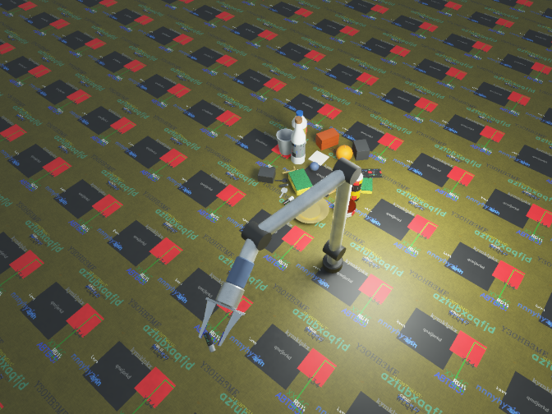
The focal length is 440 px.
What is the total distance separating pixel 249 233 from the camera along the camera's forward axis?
1166 mm

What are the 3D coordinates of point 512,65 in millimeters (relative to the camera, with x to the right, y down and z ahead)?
(1315, -786, 2366)

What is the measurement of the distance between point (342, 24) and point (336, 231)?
5.766ft

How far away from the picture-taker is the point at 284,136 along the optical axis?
1956 millimetres

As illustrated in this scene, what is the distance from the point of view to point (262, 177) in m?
1.838

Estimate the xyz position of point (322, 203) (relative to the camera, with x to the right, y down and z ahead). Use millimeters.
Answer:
(188, -15, 1764)

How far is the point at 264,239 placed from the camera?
116.7cm

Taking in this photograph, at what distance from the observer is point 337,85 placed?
2277 mm

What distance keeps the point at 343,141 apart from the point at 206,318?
1166 millimetres

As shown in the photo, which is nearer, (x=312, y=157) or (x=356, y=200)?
(x=356, y=200)

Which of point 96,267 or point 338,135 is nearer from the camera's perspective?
point 96,267

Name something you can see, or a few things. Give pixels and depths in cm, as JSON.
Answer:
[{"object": "tile", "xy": [319, 158], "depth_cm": 193.8}, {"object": "sponge", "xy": [299, 181], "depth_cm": 180.8}, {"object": "box", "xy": [266, 174], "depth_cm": 183.5}]

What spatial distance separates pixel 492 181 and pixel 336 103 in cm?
82.6

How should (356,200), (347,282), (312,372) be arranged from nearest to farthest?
(312,372)
(347,282)
(356,200)

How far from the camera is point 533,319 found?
1431mm

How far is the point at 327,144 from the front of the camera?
1.965 meters

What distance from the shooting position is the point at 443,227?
1.684 meters

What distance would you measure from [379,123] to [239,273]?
1250 mm
